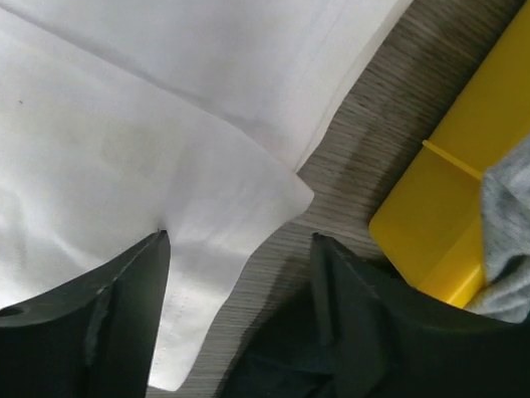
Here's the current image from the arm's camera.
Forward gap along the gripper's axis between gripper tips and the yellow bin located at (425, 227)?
Roughly 0.6 centimetres.
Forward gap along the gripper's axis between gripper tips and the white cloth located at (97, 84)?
Roughly 2.1 centimetres.
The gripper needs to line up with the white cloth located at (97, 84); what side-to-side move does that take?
Left by 4.3 centimetres.
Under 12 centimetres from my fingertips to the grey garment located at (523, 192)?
Yes.
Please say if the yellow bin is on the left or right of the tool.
Right.
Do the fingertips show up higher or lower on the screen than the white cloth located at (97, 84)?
Lower.
